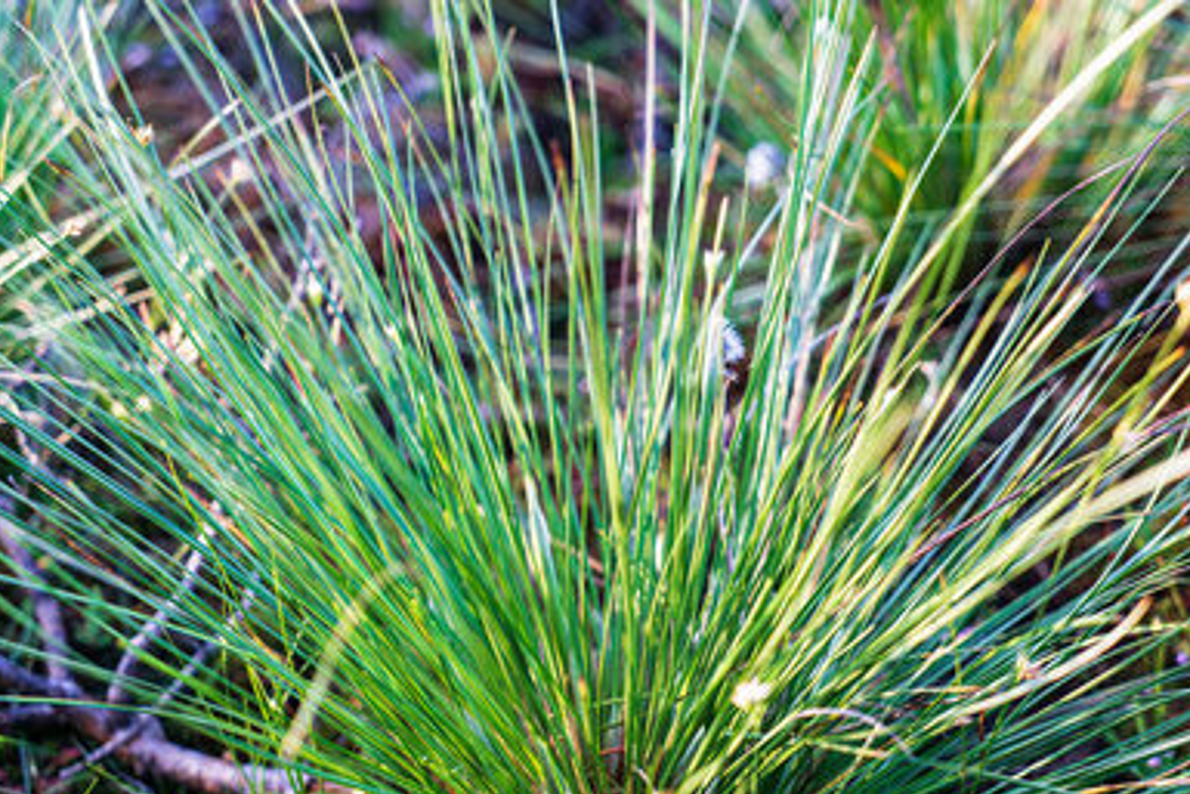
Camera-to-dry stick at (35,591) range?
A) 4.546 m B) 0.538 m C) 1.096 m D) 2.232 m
B)
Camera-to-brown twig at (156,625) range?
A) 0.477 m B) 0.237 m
A)
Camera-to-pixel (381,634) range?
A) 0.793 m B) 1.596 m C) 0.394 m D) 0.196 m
C)
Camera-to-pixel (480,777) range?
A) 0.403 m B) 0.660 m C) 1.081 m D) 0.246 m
A)
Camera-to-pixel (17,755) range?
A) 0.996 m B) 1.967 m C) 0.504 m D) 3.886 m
C)
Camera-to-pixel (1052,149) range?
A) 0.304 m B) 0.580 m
B)
